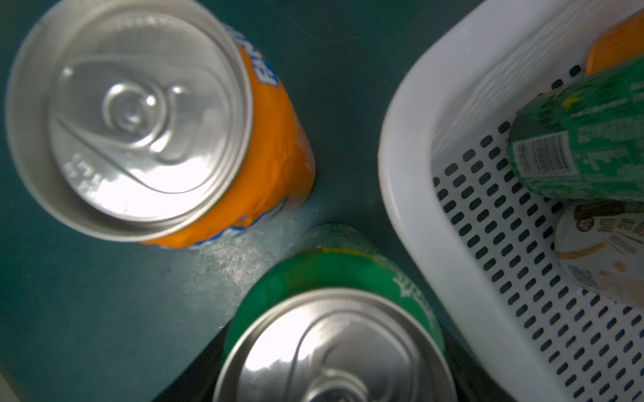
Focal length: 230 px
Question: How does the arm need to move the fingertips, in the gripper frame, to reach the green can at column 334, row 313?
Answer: 0.001 meters right, then 0.038 meters up, then 0.024 meters back.

